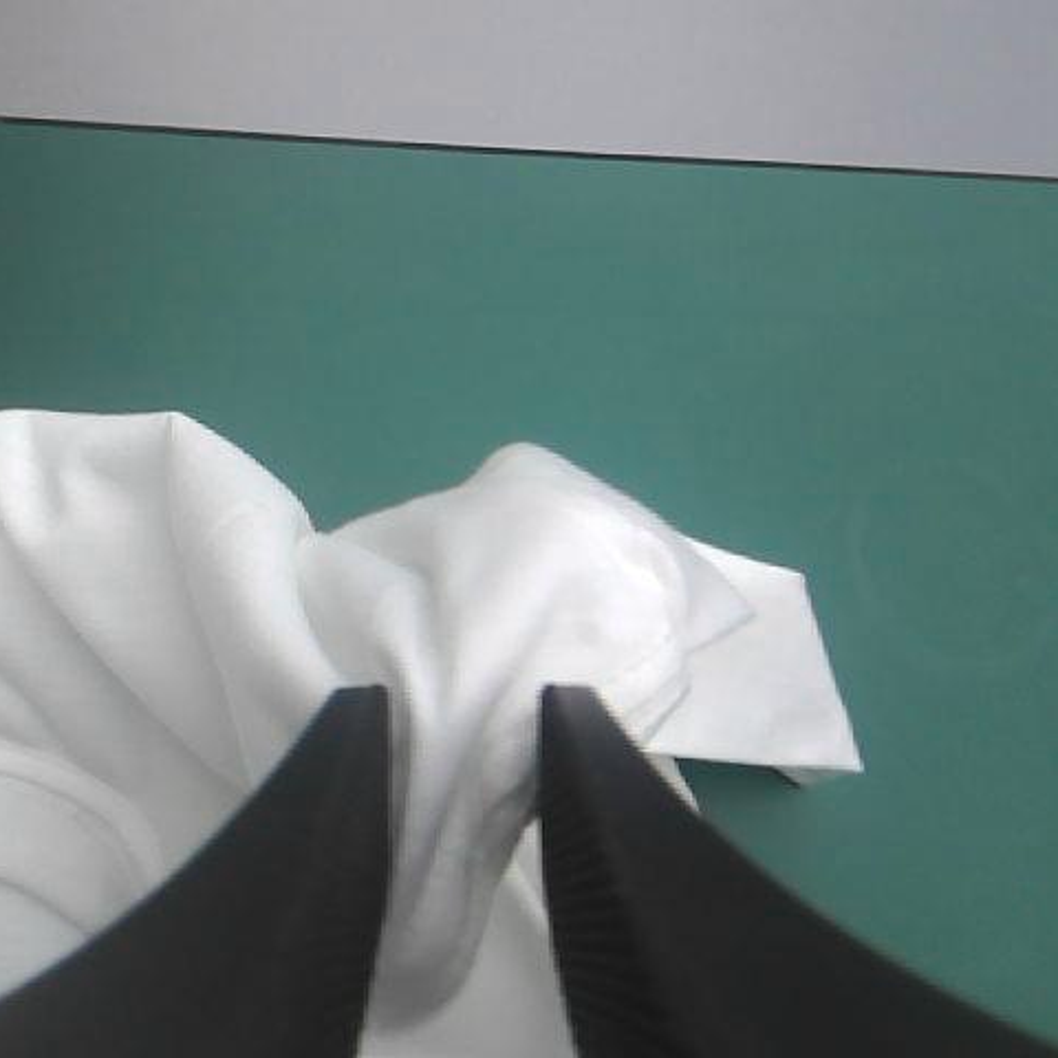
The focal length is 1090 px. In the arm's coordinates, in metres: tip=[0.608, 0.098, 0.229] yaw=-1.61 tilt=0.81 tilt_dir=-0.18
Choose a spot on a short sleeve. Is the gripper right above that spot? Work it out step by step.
Short sleeve: pixel (746, 664)
Spot straight below the gripper: (457, 763)
Gap right in the picture ≈ 0.095 m
Gap up in the picture ≈ 0.053 m
Picture right, in the arm's axes = (cos(yaw), sin(yaw)) = (cos(-1.61), sin(-1.61)) = (-0.039, -0.999)
Picture up, in the arm's axes = (-sin(yaw), cos(yaw)) = (0.999, -0.039)
Move = gap right · picture right + gap up · picture up = 0.095 · (-0.039, -0.999) + 0.053 · (0.999, -0.039) = (0.049, -0.097) m
Goal = tip + move = (0.608, 0.098) + (0.049, -0.097) = (0.657, 0.001) m
Distance to move = √(0.049² + (-0.097)²) = 0.109 m
Lined up (within 0.02 m)? 0.109 ≥ 0.02, so no
